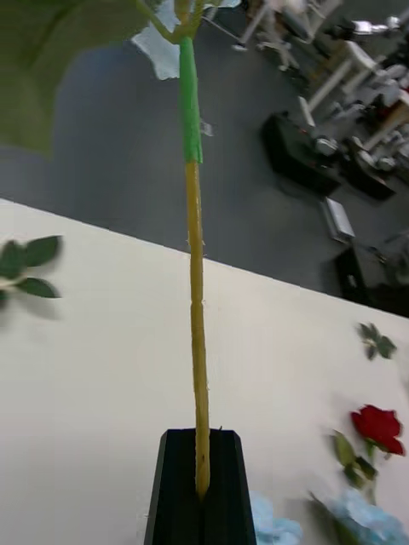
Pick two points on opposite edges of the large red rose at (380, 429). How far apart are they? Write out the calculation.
Actual size ≈ 6.6 cm
Edge pixels: (374, 441), (391, 410)
Apparent size = √((391 - 374)² + (441 - 410)²) = 35 px
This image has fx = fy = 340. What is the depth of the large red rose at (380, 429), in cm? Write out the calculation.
Depth = focal length · actual size / apparent size = 340 · 6.6 / 35 = 64.1 cm
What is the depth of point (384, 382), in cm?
76.8
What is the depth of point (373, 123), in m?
5.19
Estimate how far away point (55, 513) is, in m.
0.33
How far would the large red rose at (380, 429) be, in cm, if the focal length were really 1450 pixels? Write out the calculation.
Depth = focal length · actual size / apparent size = 1450 · 6.6 / 35 = 273.4 cm
